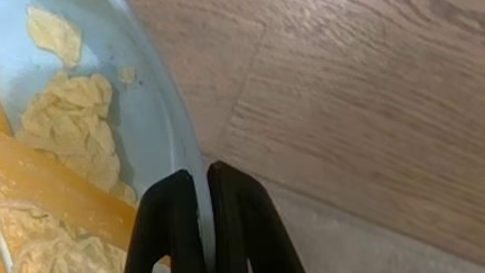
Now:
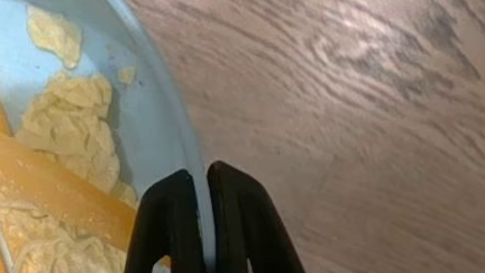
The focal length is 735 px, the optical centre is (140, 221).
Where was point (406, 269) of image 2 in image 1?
[347, 141]
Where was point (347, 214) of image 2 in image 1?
[282, 86]
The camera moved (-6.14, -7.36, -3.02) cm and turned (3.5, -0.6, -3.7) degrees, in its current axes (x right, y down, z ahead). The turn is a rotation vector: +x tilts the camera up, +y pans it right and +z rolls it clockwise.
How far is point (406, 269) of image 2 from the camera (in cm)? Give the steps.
In image 1: (347, 141)
Lens distortion: small
Without the rotation = (347, 141) rotated by (-3.5, 0.6, 3.7) degrees = (358, 200)
Shift in y = 200 - 269 = -69 px
Pixels from centre = 200 - 221 = -21 px
Depth = (focal length * move down - pixels from centre * move ahead) / shift = (735 * (-7.36) - (-21) * (-3.02)) / (-69) = (-5409.6 - 63.42) / (-69) = -5473.02 / (-69) = 79.3 cm
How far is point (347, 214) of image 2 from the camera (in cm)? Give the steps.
In image 1: (282, 86)
Lens distortion: small
Without the rotation = (282, 86) rotated by (-3.5, 0.6, 3.7) degrees = (296, 141)
Shift in y = 141 - 214 = -73 px
Pixels from centre = 141 - 221 = -80 px
Depth = (focal length * move down - pixels from centre * move ahead) / shift = (735 * (-7.36) - (-80) * (-3.02)) / (-73) = (-5409.6 - 241.6) / (-73) = -5651.2 / (-73) = 77.4 cm
